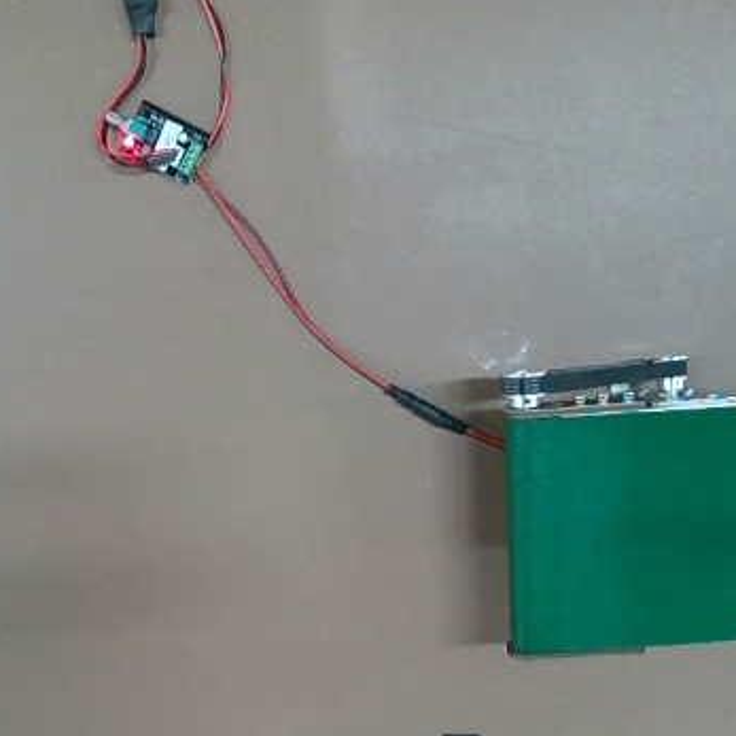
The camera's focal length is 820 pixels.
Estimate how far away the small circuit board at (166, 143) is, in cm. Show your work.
Physical span: about 5.2 cm
Opposite edges: (126, 123), (200, 160)
Span in the image = sqrt((200 - 126)^2 + (160 - 123)^2) = 83 px
Distance = focal length * physical span / span in the image = 820 * 5.2 / 83 = 51.4 cm
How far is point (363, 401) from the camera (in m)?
0.557
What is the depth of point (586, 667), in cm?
58.5
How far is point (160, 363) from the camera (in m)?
0.558
